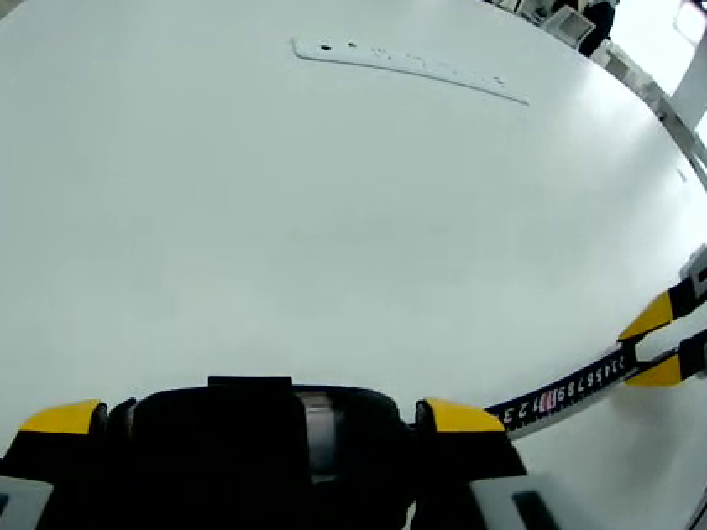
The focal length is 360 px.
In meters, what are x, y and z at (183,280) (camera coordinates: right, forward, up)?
(-0.078, 0.152, -0.008)

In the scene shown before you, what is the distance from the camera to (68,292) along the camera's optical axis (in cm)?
12.8

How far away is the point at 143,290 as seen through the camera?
0.143 meters

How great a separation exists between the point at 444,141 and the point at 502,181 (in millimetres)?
58

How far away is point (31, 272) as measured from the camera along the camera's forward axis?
124 mm

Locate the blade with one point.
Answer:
(568, 391)

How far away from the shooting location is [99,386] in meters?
0.116

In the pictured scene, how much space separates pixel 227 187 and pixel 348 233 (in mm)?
73

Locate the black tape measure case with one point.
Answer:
(240, 482)

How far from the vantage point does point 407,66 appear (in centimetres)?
32.7

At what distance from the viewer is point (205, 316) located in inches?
5.80

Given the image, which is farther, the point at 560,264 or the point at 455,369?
the point at 560,264

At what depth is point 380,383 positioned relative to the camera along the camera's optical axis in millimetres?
158

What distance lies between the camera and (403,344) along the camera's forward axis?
0.561 ft

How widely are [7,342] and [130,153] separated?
0.134 metres

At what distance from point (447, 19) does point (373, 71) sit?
0.353 metres

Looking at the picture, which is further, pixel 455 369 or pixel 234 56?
pixel 234 56

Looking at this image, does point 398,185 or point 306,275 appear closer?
point 306,275

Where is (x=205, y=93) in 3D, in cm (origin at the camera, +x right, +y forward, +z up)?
(-10.5, 22.3, 12.8)
